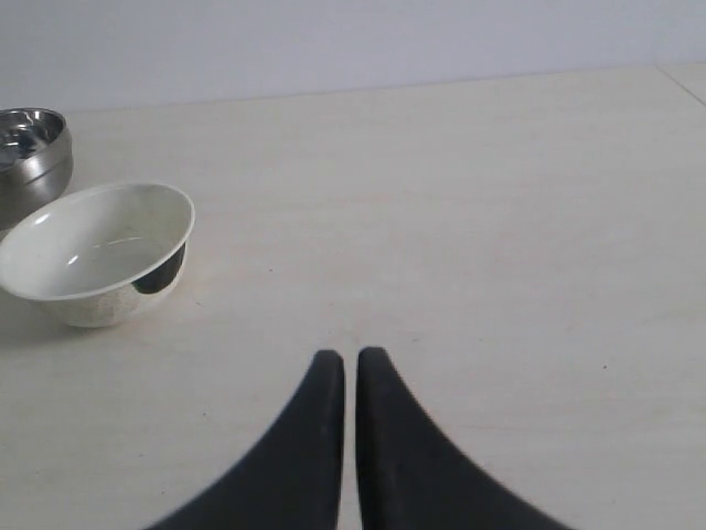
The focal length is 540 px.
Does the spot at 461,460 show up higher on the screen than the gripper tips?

No

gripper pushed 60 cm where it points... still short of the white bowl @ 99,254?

No

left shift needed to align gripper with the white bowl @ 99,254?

Yes

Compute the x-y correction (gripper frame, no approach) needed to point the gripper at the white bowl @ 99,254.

18.6 cm left; 8.0 cm down

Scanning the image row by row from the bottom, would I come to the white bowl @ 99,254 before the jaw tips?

No

